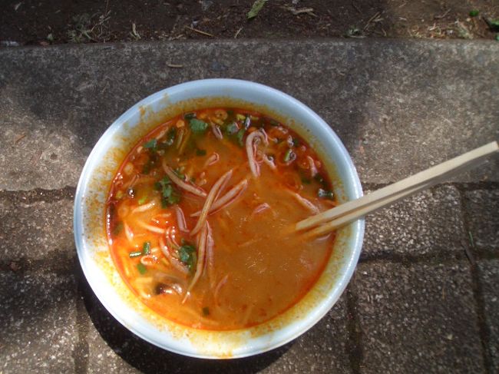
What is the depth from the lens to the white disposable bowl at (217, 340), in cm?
35.6
